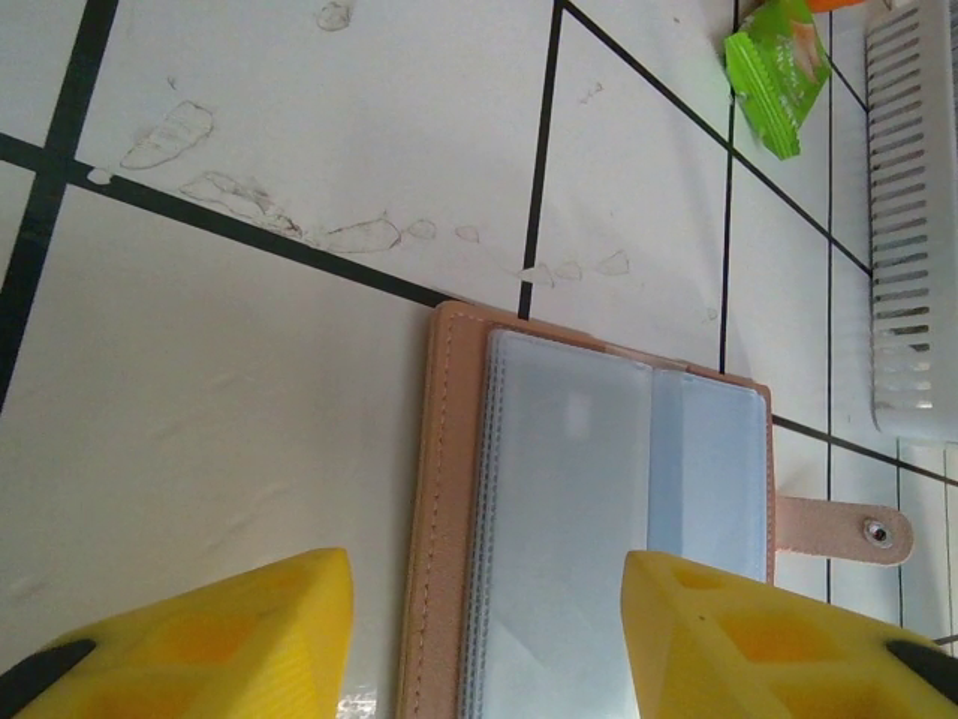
**Question:** Answer false or true: in the wrist camera view, the gripper is to the left of the green packet at x=779, y=68.
**Answer:** true

**Question:** Would taping a card over the right half of the image leave the green packet at x=779, y=68 mostly uncovered?
**Answer:** no

